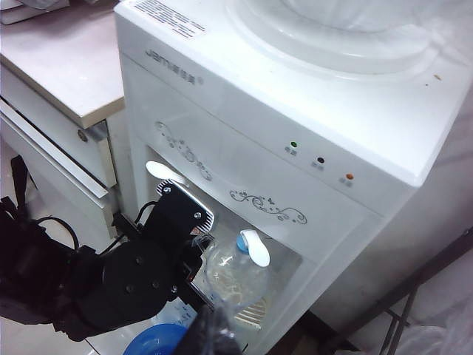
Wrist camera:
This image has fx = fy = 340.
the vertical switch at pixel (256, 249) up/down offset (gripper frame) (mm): 168 down
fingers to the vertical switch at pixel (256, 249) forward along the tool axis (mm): 199
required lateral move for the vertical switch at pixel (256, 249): right
